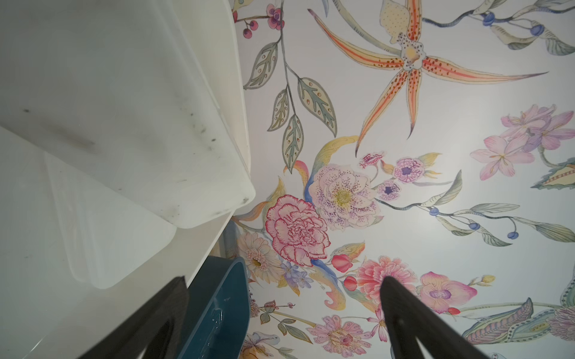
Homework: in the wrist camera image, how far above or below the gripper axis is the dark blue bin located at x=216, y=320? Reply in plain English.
36.4 cm down.
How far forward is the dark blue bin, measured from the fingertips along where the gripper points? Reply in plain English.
Close to 18.8 cm.
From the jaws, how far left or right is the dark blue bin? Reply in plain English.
Probably 14.5 cm to the left.
